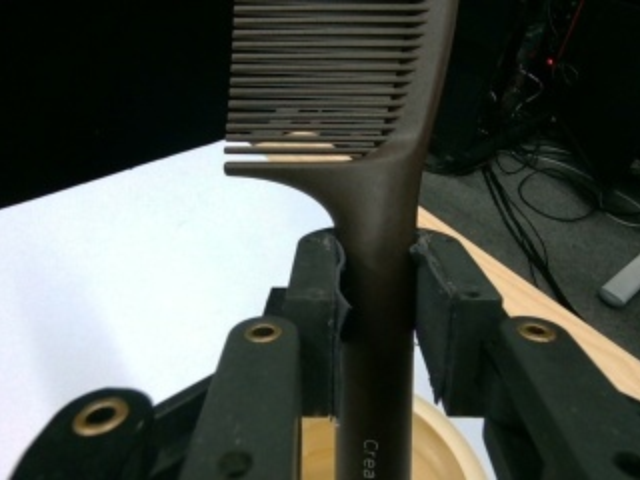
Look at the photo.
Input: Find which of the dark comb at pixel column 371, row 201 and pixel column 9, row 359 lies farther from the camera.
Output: pixel column 9, row 359
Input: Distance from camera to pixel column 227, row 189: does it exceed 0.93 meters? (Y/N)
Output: N
